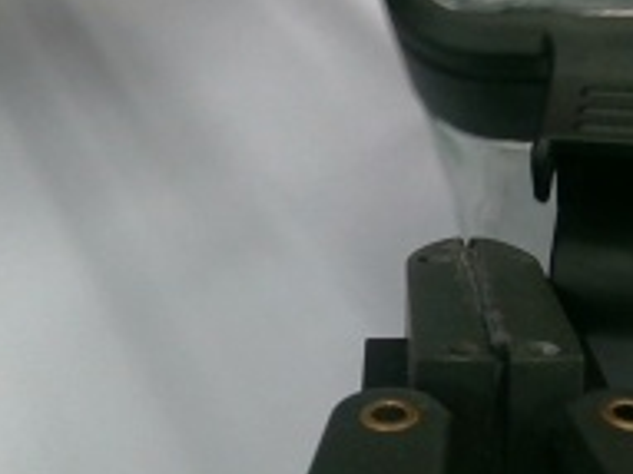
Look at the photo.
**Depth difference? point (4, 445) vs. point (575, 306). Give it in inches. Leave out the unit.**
4.0

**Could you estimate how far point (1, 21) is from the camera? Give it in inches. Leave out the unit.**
10.4

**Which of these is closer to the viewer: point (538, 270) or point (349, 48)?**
point (538, 270)

